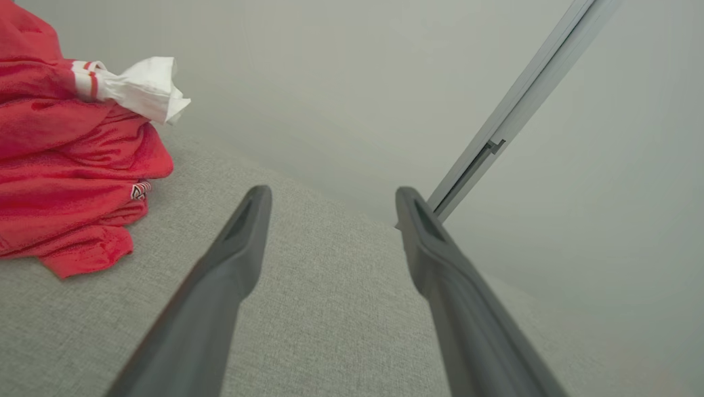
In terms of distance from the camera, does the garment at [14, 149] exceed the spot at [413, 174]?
No

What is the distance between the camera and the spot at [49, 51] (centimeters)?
20.4 cm

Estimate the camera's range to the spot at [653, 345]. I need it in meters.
0.903 m

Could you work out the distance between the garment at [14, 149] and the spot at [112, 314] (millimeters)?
121 mm

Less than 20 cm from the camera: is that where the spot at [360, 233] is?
No

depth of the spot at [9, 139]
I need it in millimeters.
188 mm

